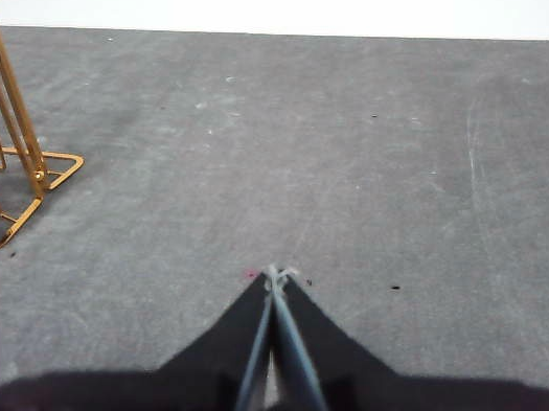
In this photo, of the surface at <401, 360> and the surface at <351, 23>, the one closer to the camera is the surface at <401, 360>.
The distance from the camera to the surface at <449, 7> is 27 inches.
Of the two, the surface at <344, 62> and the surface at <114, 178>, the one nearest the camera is the surface at <114, 178>.
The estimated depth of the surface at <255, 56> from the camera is 25 inches.
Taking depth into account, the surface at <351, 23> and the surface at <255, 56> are 7 inches apart.
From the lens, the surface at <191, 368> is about 3 inches away.
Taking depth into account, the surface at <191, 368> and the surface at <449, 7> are 28 inches apart.
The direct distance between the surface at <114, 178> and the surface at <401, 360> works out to 10 inches.
